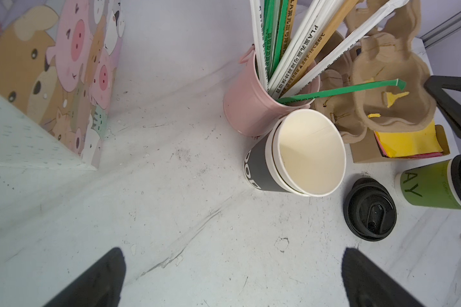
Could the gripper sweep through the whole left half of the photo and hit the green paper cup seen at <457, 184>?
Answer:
No.
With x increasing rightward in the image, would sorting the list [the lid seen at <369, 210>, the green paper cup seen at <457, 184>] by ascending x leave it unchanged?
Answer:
Yes.
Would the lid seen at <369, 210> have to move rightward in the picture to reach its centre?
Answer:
No.
